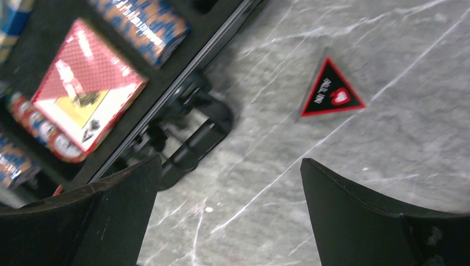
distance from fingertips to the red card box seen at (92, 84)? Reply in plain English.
129 mm, roughly.
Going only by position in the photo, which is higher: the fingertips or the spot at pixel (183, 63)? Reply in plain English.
In the photo, the spot at pixel (183, 63) appears higher than the fingertips.
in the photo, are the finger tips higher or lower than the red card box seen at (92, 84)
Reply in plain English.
In the photo, the finger tips appear lower than the red card box seen at (92, 84).
